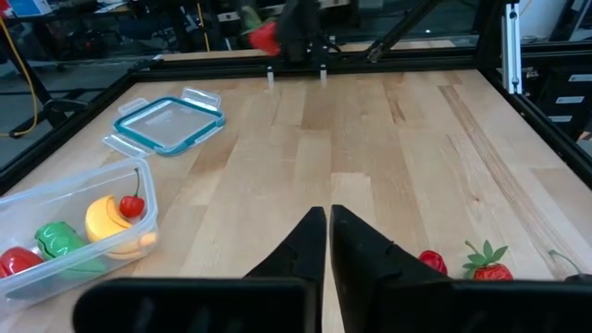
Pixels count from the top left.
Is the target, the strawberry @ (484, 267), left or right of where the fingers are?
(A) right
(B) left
A
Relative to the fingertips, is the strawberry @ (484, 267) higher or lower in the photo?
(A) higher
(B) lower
B
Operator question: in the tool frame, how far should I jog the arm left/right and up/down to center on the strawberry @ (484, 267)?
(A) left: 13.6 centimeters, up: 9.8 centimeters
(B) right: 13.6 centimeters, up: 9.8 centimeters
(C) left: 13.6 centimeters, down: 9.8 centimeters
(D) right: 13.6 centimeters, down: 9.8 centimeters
D
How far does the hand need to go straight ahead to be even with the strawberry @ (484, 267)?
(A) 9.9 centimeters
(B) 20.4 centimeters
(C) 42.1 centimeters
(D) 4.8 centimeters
A
